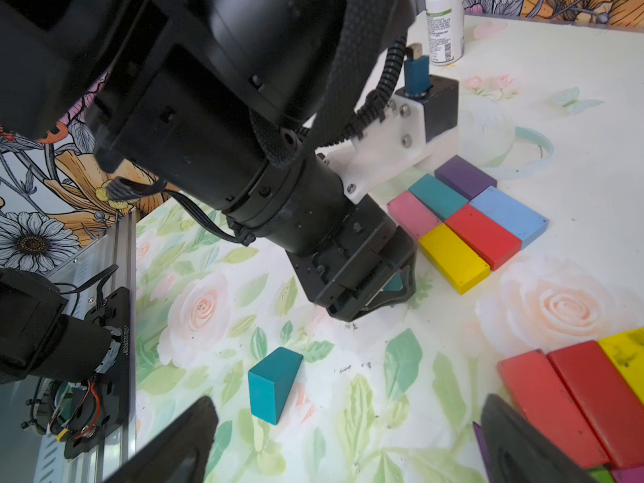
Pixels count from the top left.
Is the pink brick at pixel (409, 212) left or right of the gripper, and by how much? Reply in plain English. The horizontal offset in the image from the tool tip to the pink brick at pixel (409, 212) is 6.2 cm to the right.
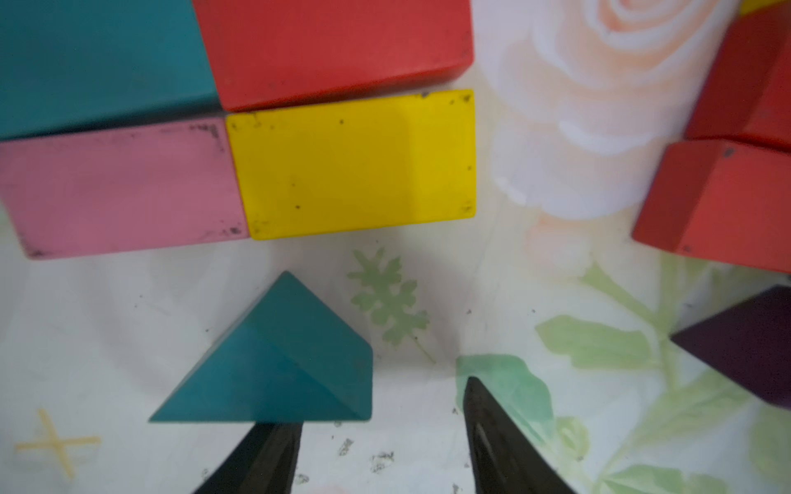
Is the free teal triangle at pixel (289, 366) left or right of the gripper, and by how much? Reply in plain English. The horizontal offset in the image from the tool tip to the free teal triangle at pixel (289, 366) is 2.4 cm to the left.
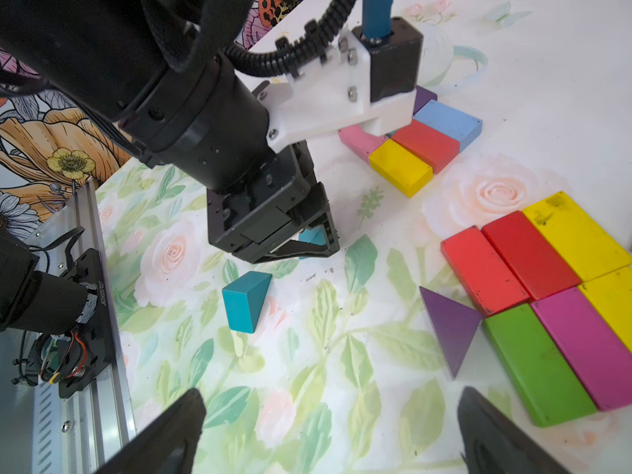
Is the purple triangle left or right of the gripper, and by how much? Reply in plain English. The horizontal offset in the image from the tool tip to the purple triangle is 8.0 cm to the right.
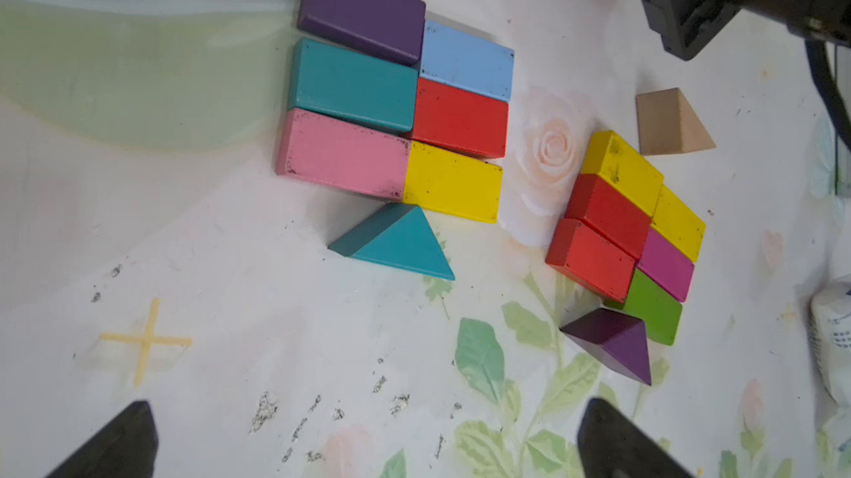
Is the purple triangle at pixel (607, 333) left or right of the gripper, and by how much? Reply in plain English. The horizontal offset in the image from the tool tip to the purple triangle at pixel (607, 333) is 14.1 cm to the right.
